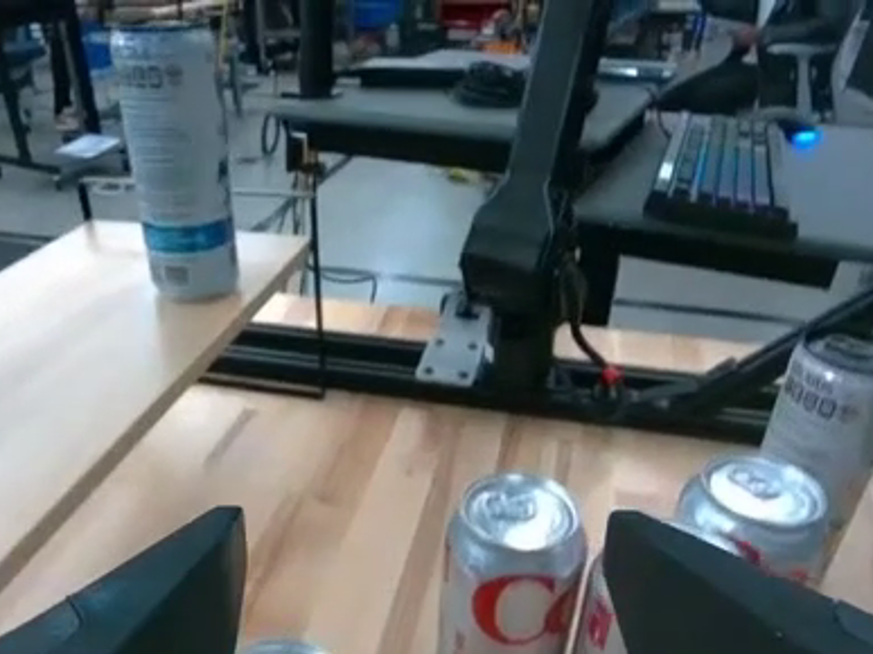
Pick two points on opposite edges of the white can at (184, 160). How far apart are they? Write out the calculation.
Actual size ≈ 5.5 cm
Endpoints: (132, 168), (226, 154)
Size in pixels = √((226 - 132)² + (168 - 154)²) = 95 px
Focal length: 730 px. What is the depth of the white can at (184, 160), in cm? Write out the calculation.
Depth = focal length × actual size / size in pixels = 730 × 5.5 / 95 = 42.3 cm
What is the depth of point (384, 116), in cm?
95.3
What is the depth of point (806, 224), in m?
0.791
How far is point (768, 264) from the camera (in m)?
0.801
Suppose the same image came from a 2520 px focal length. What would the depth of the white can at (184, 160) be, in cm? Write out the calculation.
Depth = focal length × actual size / size in pixels = 2520 × 5.5 / 95 = 145.9 cm
